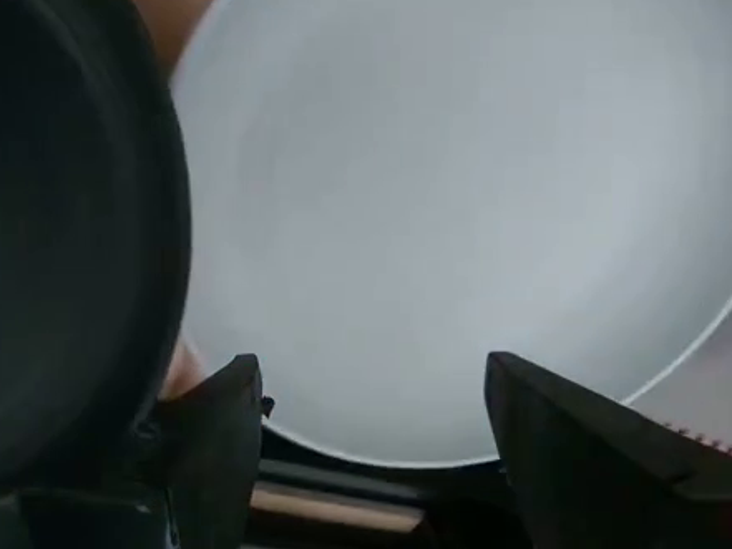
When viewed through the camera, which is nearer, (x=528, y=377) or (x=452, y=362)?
(x=528, y=377)

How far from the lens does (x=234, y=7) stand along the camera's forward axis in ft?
0.434

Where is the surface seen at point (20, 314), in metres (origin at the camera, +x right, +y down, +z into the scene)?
(-0.104, 0.012, 0.154)

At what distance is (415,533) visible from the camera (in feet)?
0.772

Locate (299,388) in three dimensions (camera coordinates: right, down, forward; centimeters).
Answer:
(-2.4, 4.0, 18.8)

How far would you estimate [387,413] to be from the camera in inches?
8.07

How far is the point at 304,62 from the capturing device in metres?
0.148

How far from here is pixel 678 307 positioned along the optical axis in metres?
0.197

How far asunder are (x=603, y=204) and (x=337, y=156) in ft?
0.310

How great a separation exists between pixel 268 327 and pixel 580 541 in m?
0.129

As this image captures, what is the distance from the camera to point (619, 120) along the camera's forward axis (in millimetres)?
176

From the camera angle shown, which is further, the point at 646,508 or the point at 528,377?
the point at 528,377

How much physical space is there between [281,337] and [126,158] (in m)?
0.079

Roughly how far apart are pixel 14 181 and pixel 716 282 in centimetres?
22.2

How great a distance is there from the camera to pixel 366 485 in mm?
221

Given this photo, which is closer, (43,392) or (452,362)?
(43,392)

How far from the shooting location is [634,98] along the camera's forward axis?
17.4 cm

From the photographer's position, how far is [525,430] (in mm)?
90

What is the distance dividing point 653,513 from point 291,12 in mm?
134

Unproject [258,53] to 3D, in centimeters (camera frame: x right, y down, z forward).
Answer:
(-2.9, -5.8, 14.1)

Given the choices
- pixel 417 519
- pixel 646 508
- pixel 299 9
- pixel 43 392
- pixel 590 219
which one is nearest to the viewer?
pixel 646 508

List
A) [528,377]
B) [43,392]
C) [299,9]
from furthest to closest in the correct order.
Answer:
[43,392] > [299,9] > [528,377]

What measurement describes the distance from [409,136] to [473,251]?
0.049 meters
